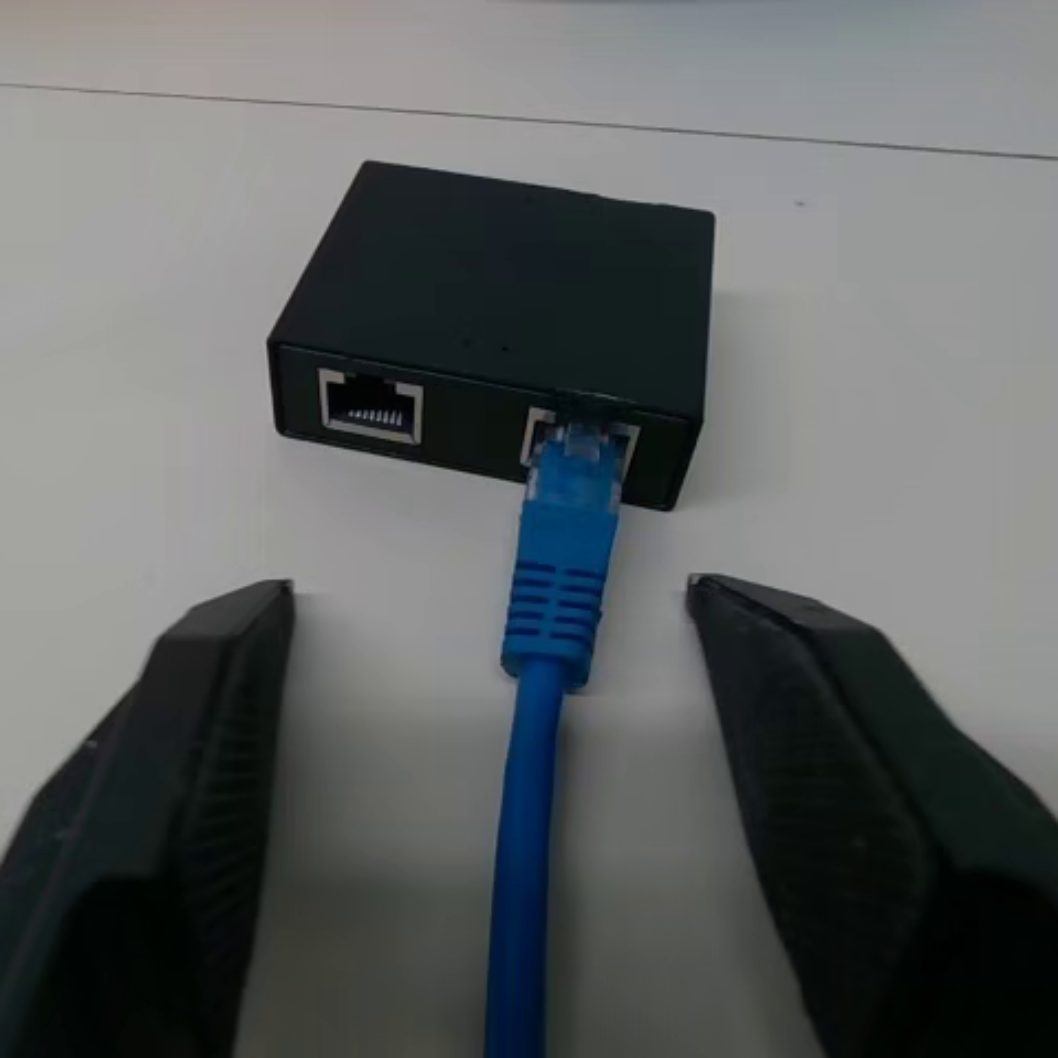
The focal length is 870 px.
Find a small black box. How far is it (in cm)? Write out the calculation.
Position in the image: (466, 309)
Opposite edges: (288, 301), (705, 363)
Size in pixels = √((705 - 288)² + (363 - 301)²) = 422 px
True size ≈ 5.6 cm
Distance = focal length × true size / size in pixels = 870 × 5.6 / 422 = 11.5 cm
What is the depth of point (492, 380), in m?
0.111
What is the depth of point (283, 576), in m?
0.118
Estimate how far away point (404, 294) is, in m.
0.121
